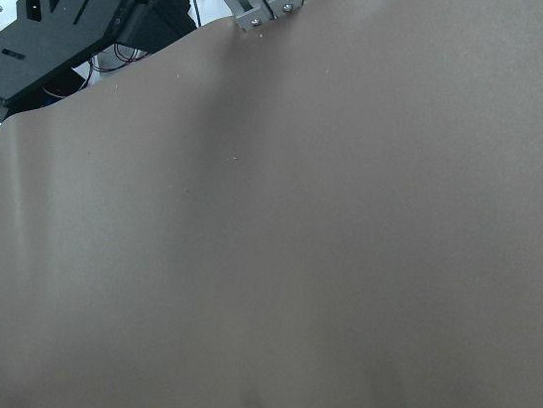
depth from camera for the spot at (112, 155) 0.481 metres
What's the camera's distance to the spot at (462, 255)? 0.322 metres
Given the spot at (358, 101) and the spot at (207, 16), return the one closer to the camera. The spot at (358, 101)
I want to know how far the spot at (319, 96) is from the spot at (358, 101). 0.035 metres
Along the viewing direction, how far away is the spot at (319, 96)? 0.400 metres
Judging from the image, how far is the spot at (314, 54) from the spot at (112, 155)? 0.233 metres
